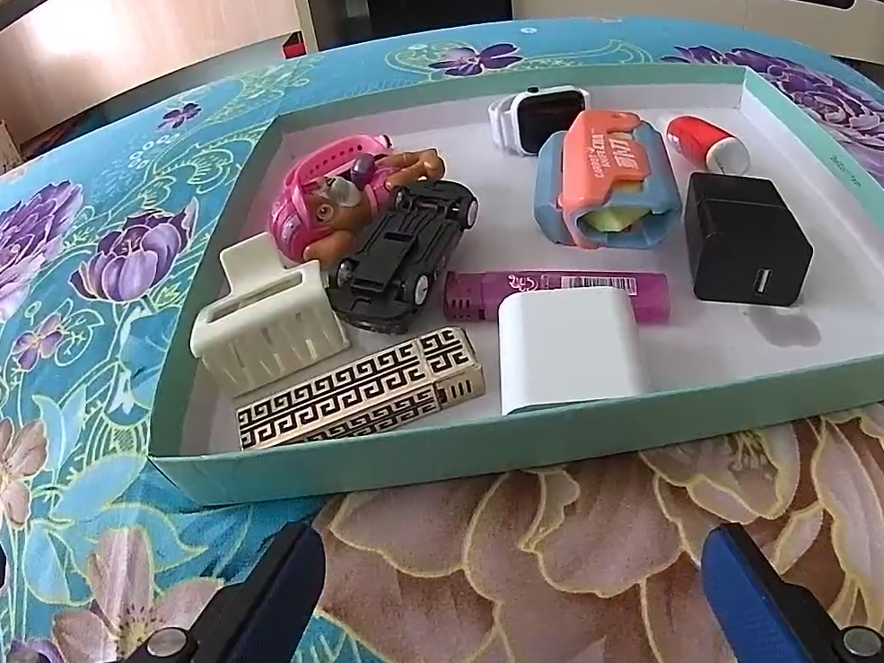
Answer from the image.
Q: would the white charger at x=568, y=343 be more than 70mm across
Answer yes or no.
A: No
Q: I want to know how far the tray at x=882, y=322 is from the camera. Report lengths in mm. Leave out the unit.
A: 187
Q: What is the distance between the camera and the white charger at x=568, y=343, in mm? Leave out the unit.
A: 155
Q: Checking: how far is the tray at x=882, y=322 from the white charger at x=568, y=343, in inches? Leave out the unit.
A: 5.5
